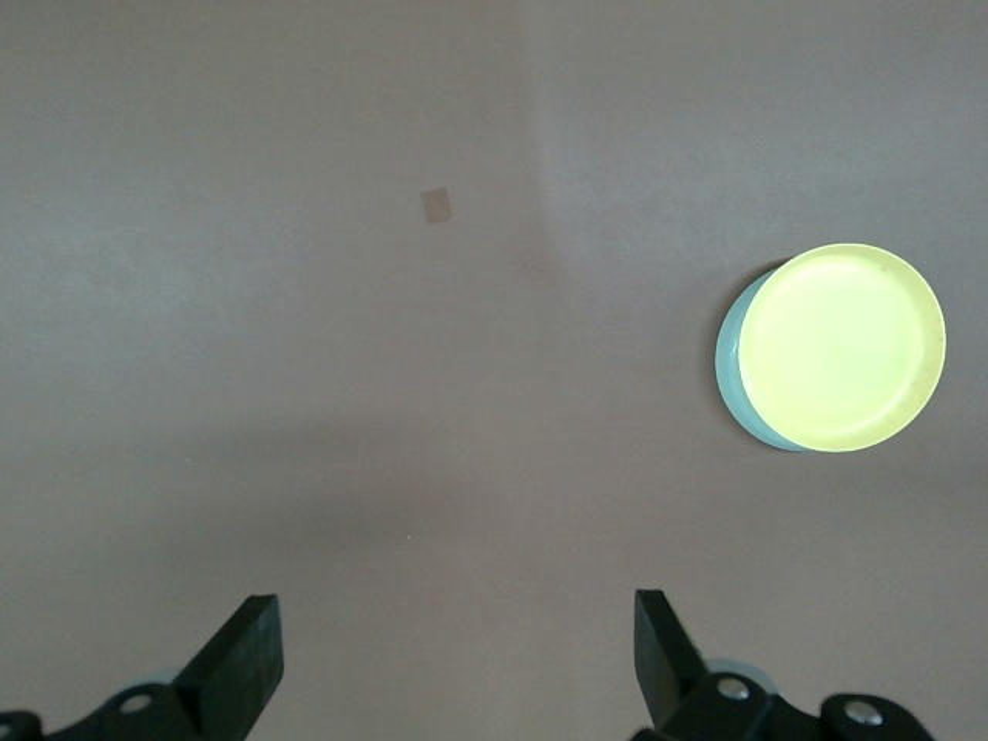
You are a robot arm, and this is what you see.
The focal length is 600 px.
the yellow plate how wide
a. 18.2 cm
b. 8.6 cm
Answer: a. 18.2 cm
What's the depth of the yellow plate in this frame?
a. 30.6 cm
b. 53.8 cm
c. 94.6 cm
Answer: b. 53.8 cm
